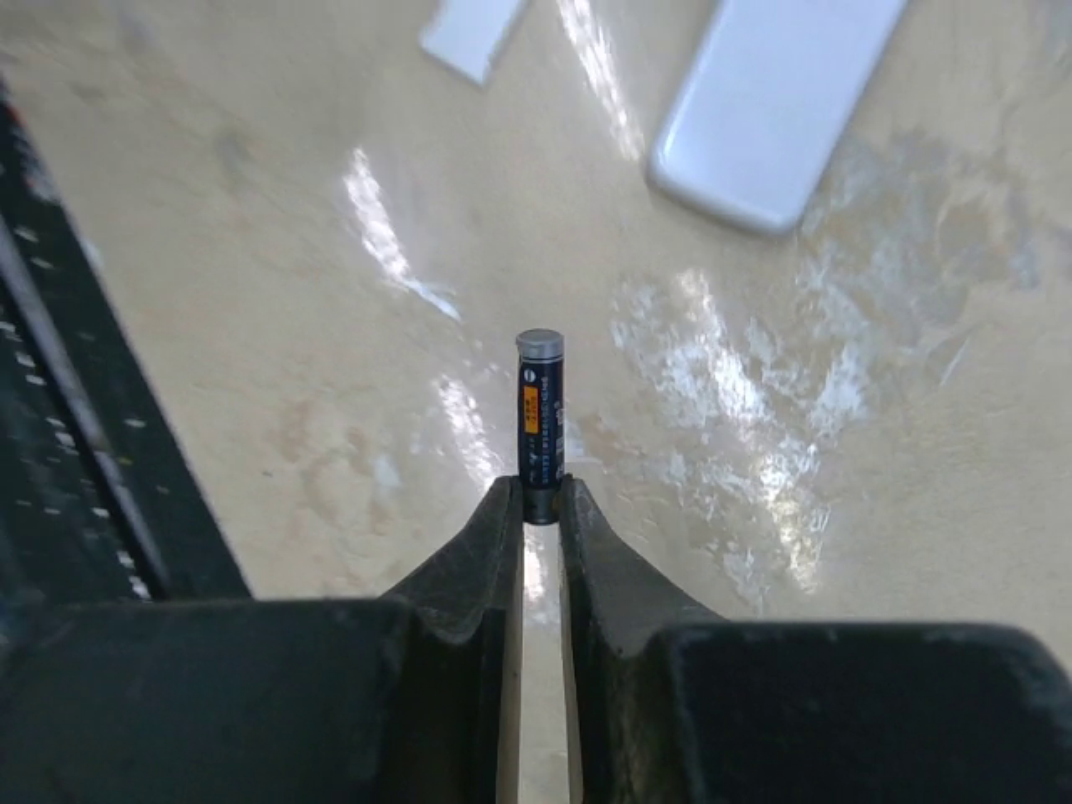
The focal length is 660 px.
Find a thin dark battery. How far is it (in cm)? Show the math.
Location: (541, 347)
Edge pixels: (540, 329), (540, 523)
Span in the image = 523 - 329 = 194 px
Physical span ≈ 4.0 cm
Depth = focal length × physical span / span in the image = 660 × 4.0 / 194 = 13.6 cm
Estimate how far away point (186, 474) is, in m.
0.26
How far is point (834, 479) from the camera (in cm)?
23.6
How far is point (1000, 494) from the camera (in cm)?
23.1
